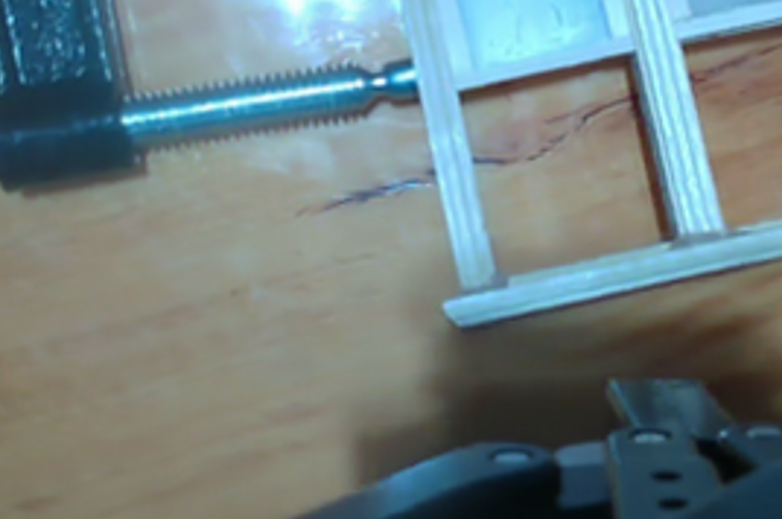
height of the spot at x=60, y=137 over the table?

2.5 cm.

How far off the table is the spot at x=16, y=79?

1.7 cm.

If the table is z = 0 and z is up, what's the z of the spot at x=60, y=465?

0.0 cm.

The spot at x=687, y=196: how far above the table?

3.1 cm.

